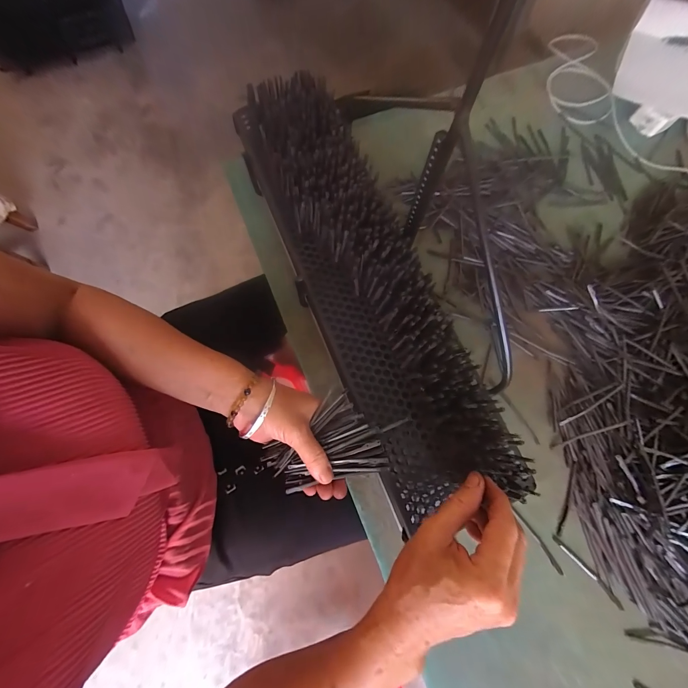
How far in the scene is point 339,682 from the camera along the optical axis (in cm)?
19.9

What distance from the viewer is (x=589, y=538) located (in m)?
0.35

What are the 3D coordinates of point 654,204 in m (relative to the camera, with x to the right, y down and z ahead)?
(0.525, -0.236, 0.493)

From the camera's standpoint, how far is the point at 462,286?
44.4 cm

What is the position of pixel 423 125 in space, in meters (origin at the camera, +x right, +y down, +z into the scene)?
(0.127, -0.349, 0.465)

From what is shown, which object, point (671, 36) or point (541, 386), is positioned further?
point (671, 36)

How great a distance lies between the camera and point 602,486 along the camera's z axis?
0.36 metres

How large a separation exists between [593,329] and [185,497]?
0.57 meters

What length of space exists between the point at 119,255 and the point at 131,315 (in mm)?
1239

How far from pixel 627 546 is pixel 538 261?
38.8cm

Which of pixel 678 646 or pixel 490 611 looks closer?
pixel 490 611

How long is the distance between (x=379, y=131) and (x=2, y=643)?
666 millimetres

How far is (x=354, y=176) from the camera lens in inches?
14.03

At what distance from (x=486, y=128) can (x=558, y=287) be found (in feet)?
1.10

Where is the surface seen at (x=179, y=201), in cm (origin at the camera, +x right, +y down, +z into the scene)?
(-67.0, -58.2, 119.0)

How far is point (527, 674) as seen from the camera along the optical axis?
317mm

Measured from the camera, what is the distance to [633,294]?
16.86 inches

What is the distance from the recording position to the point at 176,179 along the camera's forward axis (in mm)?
1195

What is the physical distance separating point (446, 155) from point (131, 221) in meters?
1.43

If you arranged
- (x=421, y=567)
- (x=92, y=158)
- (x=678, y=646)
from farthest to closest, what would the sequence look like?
(x=92, y=158) → (x=678, y=646) → (x=421, y=567)

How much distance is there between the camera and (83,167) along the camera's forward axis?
1.28 m

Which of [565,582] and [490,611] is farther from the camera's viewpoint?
[565,582]

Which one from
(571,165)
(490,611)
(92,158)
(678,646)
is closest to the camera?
(490,611)
